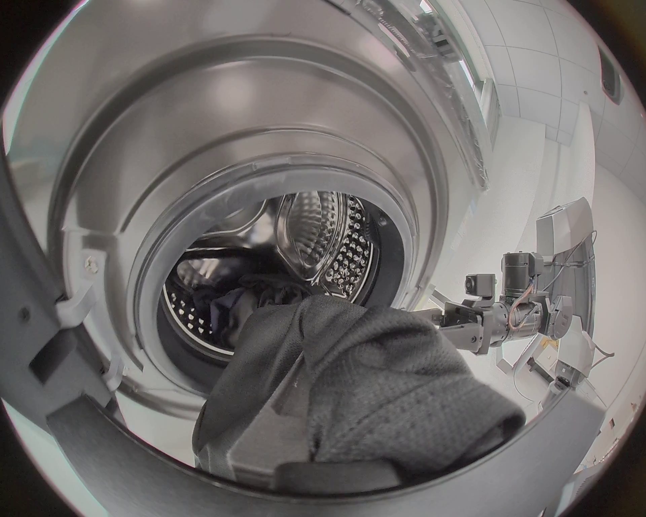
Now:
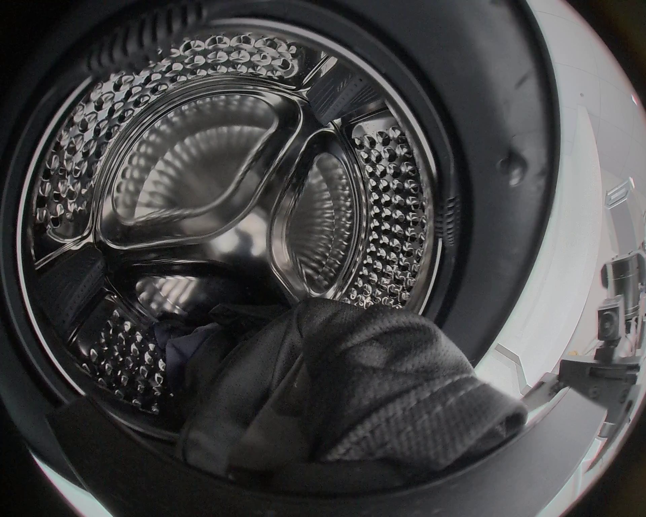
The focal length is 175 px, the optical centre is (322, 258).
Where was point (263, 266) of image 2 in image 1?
[270, 248]
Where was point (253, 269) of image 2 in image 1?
[263, 250]
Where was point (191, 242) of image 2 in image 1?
[220, 236]
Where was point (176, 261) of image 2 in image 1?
[209, 249]
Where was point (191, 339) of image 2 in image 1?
[228, 298]
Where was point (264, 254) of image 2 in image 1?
[271, 240]
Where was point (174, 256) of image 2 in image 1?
[207, 246]
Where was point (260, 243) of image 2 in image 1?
[267, 234]
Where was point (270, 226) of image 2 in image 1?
[273, 223]
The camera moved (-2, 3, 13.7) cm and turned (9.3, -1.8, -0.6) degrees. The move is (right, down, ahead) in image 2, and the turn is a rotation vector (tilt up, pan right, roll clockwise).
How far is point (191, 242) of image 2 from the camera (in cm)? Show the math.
Match in image 1: (220, 236)
Lens distortion: too large to triangulate
Depth ~ 21.8 cm
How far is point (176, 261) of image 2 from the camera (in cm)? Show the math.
Match in image 1: (209, 249)
Lens distortion: too large to triangulate
Depth ~ 22.0 cm
